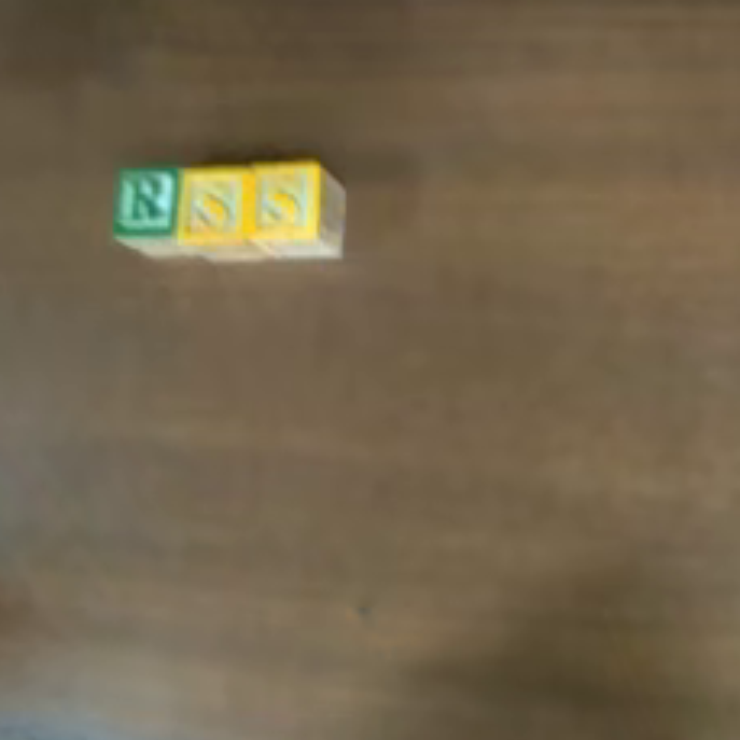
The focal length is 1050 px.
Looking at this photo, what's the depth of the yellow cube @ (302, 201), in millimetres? Depth: 415 millimetres.
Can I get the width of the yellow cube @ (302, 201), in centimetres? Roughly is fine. Close to 4 centimetres.
